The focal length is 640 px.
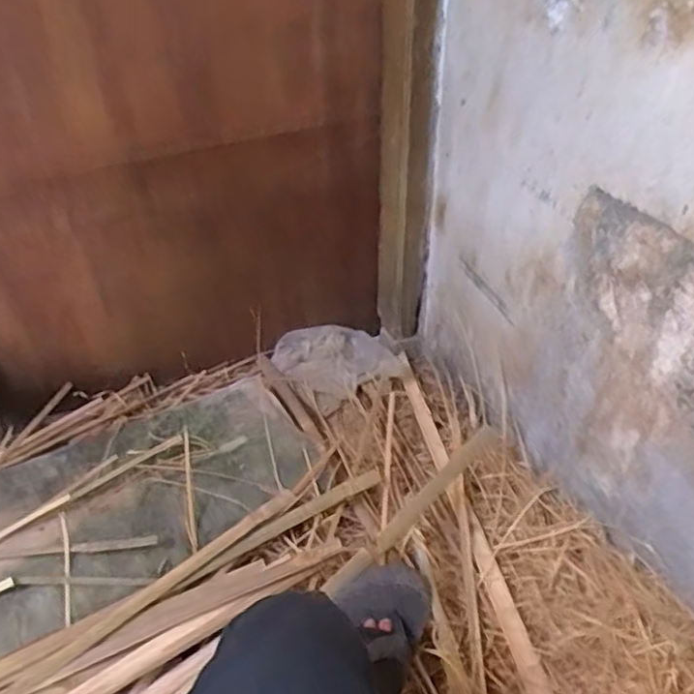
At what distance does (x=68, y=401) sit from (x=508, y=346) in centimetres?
81.4

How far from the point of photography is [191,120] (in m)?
1.04

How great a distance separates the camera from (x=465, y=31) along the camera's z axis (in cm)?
93.1

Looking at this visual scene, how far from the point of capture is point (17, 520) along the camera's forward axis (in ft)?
3.11

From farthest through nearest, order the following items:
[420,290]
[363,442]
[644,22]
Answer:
[420,290] > [363,442] > [644,22]

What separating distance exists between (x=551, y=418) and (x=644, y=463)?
0.600 ft

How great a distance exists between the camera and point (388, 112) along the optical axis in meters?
1.17

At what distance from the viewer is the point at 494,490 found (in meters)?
1.01

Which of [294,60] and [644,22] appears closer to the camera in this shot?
[644,22]

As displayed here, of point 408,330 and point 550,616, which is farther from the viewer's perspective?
point 408,330

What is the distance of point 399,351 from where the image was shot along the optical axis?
4.585 feet

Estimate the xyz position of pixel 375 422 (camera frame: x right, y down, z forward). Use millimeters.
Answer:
(53, 142, 1203)

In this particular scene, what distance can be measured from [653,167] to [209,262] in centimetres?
79.0

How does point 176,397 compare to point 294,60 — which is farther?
point 176,397

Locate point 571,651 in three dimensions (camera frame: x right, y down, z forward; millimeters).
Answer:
(280, 380, 795)

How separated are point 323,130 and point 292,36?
6.64 inches

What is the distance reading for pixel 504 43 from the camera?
33.52 inches

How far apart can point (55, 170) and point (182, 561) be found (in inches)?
24.97

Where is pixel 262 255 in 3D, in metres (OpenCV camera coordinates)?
(-0.162, -0.177, 1.237)

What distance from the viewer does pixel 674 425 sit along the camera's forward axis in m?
0.74

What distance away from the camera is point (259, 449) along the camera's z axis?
1.06 m

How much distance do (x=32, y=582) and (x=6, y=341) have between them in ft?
1.56

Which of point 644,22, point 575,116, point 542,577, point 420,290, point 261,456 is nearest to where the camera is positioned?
point 644,22
